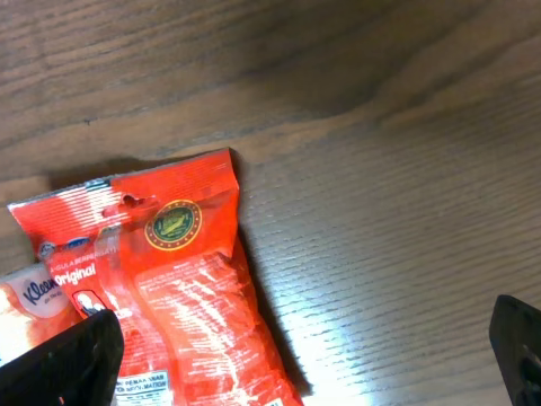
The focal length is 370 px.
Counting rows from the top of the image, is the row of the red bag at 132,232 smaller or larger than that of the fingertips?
The row number is smaller for the red bag at 132,232.
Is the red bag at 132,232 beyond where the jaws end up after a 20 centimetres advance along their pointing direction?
No
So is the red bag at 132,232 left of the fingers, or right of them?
Going by the photo, left.
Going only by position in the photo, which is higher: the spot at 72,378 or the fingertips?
The fingertips are higher in the photo.
